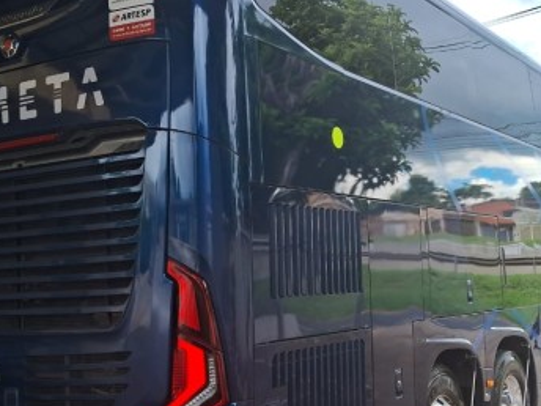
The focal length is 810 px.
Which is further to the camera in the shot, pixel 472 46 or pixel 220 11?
pixel 472 46

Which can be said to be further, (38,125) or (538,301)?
(538,301)

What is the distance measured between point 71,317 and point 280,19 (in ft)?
6.46

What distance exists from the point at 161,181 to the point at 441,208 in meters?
2.89

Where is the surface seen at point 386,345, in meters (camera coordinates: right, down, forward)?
(0.72, 0.89, 5.07)

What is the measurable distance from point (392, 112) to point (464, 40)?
6.60 feet

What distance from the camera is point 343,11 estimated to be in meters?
5.26

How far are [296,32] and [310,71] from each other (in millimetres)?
239

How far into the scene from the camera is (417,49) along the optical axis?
20.1 feet

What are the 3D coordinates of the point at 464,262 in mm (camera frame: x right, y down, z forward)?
(1550, 470, 6446)

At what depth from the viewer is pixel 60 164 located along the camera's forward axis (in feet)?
13.8

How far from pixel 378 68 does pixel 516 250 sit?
287 centimetres

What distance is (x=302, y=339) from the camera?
14.2ft

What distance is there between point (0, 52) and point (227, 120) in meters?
1.39

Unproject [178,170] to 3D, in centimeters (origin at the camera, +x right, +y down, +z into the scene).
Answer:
(-43, -15, 385)

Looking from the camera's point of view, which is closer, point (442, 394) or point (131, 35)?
point (131, 35)

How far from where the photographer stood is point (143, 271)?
3846mm

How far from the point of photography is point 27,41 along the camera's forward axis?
4.33 m

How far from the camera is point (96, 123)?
4.06 m

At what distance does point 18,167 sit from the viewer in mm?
4355

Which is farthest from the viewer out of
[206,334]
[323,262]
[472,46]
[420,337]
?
[472,46]

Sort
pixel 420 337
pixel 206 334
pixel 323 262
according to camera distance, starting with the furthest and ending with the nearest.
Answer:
pixel 420 337 → pixel 323 262 → pixel 206 334

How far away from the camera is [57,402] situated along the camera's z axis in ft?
13.2
